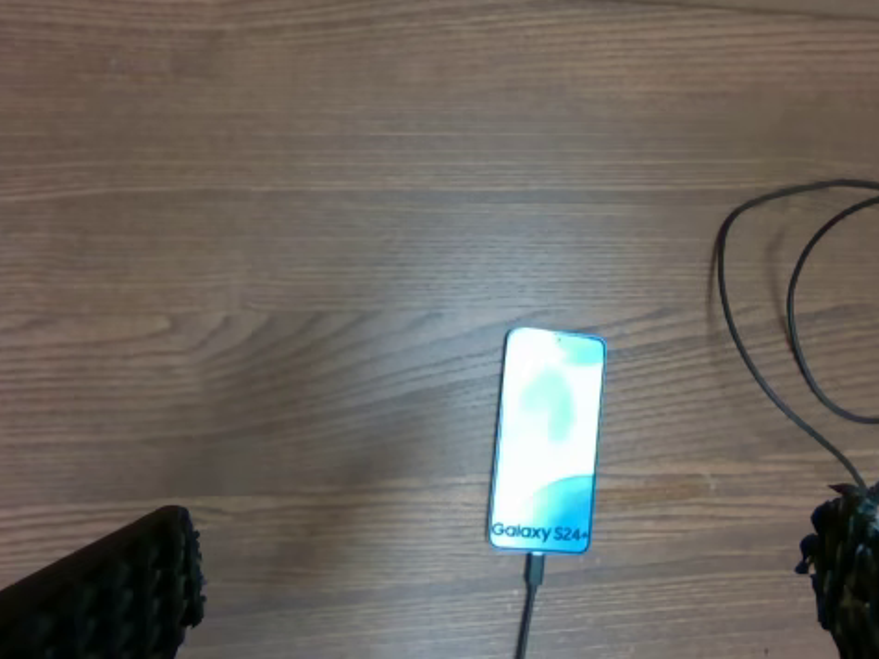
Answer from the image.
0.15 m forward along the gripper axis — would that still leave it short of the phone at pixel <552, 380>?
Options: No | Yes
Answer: Yes
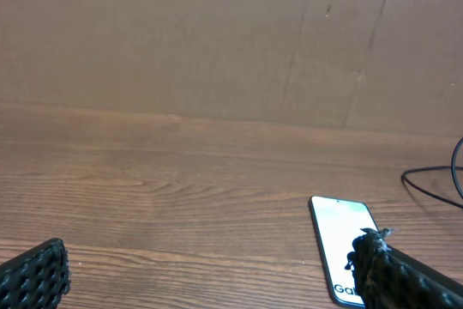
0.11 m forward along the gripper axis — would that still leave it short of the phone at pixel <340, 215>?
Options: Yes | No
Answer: Yes
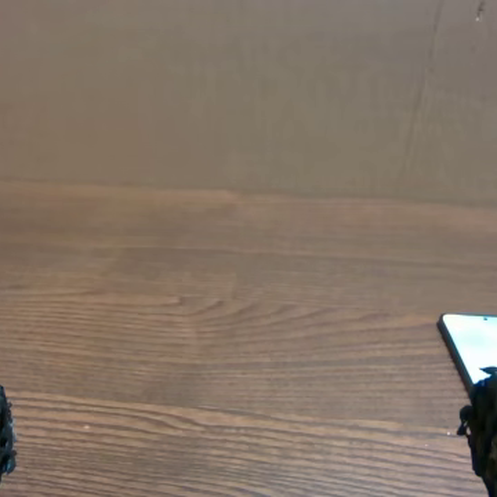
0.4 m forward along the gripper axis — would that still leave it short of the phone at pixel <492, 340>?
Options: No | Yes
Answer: No
